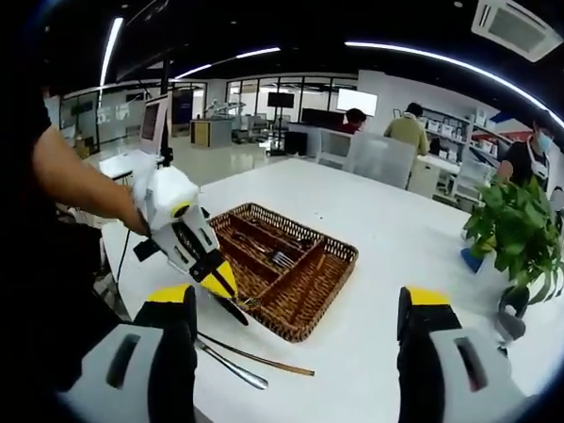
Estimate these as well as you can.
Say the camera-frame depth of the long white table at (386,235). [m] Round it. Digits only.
0.56
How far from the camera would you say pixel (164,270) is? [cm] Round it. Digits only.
38
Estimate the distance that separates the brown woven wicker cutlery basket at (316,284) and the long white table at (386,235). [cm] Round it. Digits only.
32
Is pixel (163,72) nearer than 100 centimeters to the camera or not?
yes
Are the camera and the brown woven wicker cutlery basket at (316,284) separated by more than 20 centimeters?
yes
